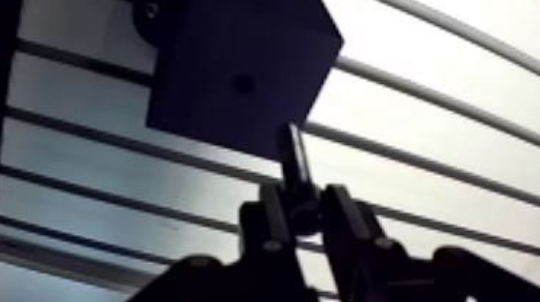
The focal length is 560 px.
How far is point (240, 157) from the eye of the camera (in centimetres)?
37.4

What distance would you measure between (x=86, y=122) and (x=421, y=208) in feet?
0.835

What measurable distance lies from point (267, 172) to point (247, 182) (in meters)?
0.016

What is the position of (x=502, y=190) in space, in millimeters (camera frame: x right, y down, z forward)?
(191, 32, 426)

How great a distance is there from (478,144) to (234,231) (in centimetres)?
19.3

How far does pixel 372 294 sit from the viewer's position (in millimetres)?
128

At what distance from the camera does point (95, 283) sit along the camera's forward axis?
0.415 meters

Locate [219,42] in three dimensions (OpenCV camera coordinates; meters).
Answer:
(-0.022, -0.049, 0.248)

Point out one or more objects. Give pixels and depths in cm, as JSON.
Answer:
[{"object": "dark block", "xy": [238, 55], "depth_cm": 25.2}, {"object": "bolt", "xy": [293, 154], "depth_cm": 19.5}]

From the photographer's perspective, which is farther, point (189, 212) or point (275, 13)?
point (189, 212)

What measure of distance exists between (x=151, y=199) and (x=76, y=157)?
0.062m

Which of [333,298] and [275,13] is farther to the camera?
[333,298]

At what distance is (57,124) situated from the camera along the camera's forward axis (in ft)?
1.139

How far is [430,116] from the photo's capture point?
370mm

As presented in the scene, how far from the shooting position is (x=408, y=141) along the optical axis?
380mm

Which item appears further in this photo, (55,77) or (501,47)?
(501,47)

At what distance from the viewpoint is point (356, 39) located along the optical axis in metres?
0.330

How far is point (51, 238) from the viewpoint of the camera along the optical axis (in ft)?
1.319
